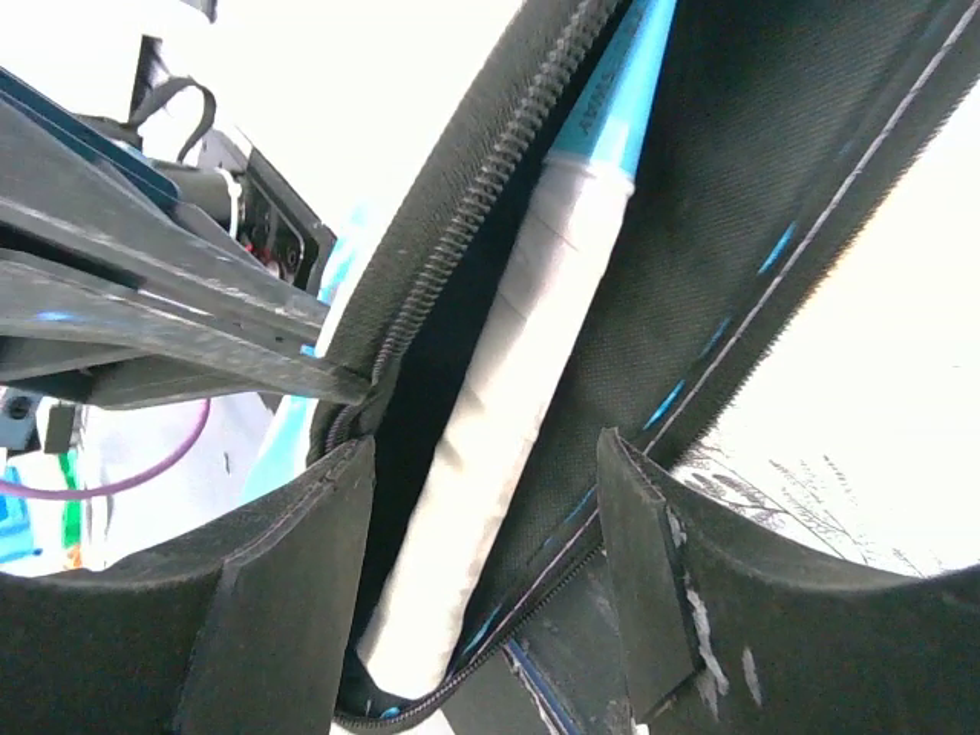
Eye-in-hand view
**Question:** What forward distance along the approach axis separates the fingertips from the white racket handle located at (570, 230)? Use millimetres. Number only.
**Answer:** 31

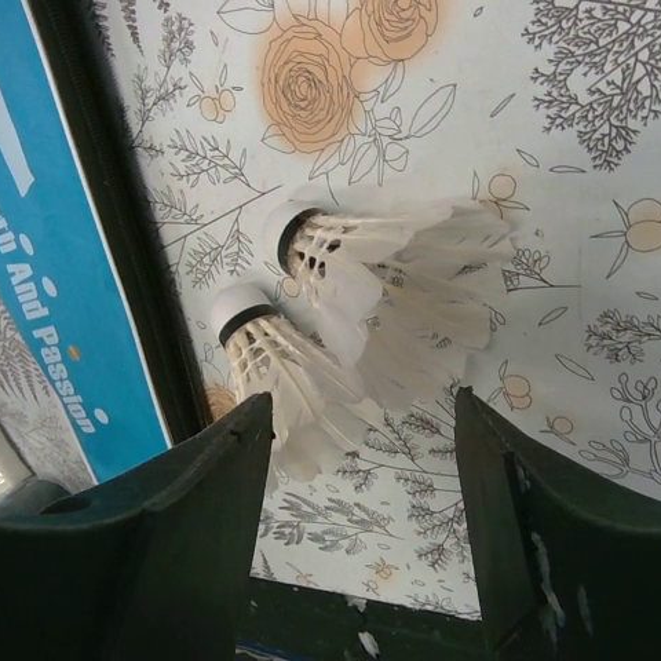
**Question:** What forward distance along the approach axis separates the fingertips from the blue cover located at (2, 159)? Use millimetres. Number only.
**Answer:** 160

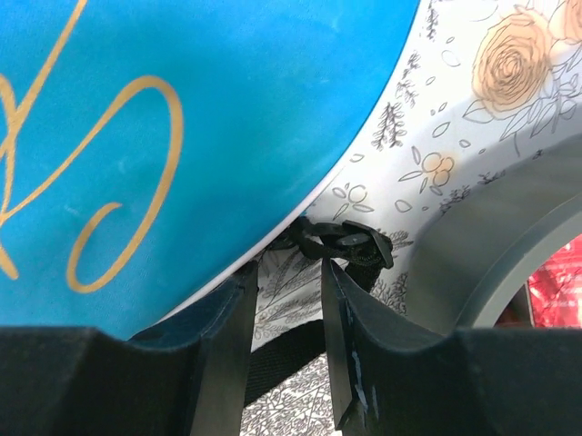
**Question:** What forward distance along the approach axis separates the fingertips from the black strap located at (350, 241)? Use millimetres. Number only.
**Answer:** 7

